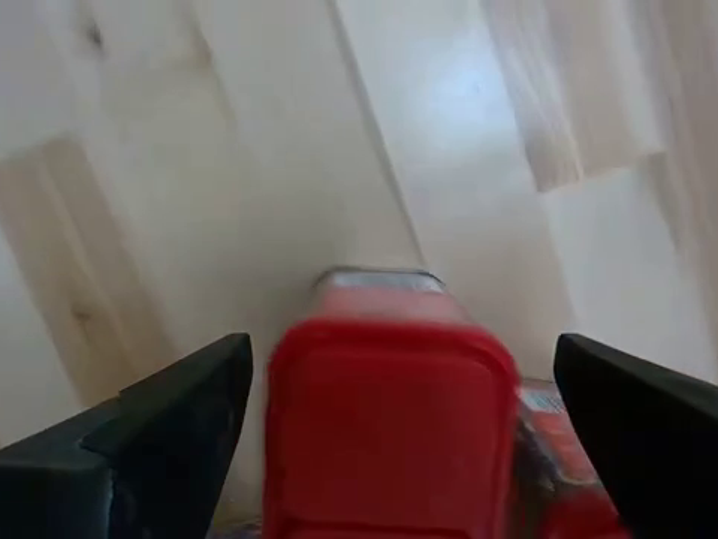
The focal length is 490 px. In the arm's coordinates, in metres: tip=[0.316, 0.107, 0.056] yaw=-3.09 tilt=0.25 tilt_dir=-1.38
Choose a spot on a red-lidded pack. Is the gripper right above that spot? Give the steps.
Red-lidded pack: at (392, 375)
Going straight down, the gripper lands at: (408, 354)
Error right in the image ≈ -0.004 m
Error up in the image ≈ 0.002 m
Image right, in the arm's axes = (cos(yaw), sin(yaw)) = (cos(-3.09), sin(-3.09)) = (-0.999, -0.052)
Image up, in the arm's axes = (-sin(yaw), cos(yaw)) = (0.052, -0.999)
Move = error right × image right + error up × image up = -0.004 × (-0.999, -0.052) + 0.002 × (0.052, -0.999) = (0.004, -0.002) m
New position = tip + move = (0.316, 0.107) + (0.004, -0.002) = (0.320, 0.105) m
Length of the move = √(0.004² + (-0.002)²) = 0.004 m
Lined up (within 0.02 m)? 0.004 < 0.02, so yes
